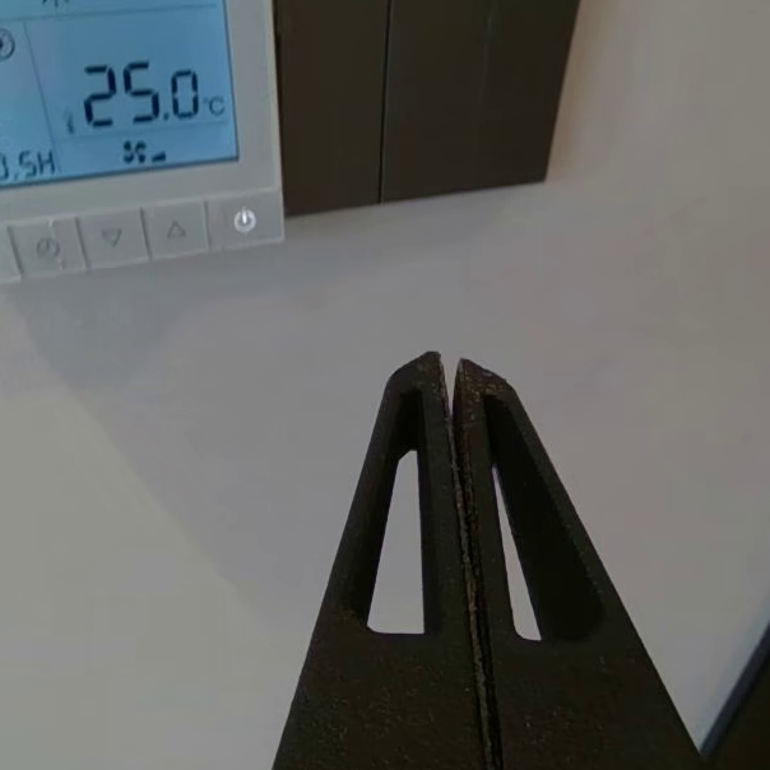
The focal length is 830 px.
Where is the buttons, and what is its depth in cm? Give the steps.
Position in the image: (114, 239)
Opposite edges: (83, 245), (144, 235)
Apparent size = √((144 − 83)² + (245 − 235)²) = 62 px
Actual size ≈ 1.5 cm
Depth = focal length × actual size ÷ apparent size = 830 × 1.5 ÷ 62 = 20.1 cm
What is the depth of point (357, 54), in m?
0.200
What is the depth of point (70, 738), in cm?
36.1
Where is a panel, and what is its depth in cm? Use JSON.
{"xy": [73, 69], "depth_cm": 17.6}
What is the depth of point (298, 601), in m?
0.354
